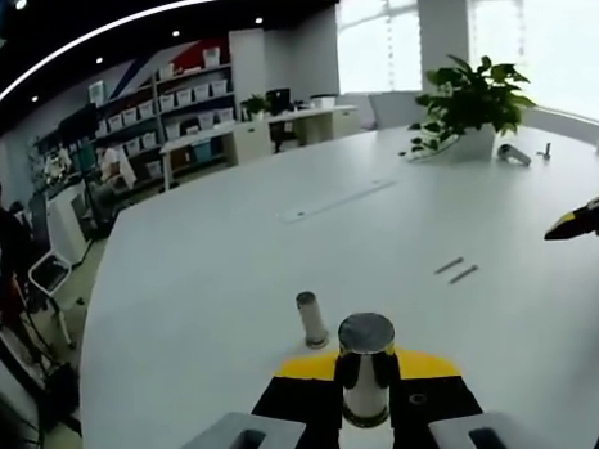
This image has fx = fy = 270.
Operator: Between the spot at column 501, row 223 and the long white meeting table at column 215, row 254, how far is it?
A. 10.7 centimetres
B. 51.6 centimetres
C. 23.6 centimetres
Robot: B.
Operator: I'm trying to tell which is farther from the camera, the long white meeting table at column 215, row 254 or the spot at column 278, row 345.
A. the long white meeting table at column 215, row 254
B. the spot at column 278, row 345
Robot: A.
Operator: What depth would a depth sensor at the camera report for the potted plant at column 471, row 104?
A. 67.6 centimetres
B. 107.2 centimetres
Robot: A.
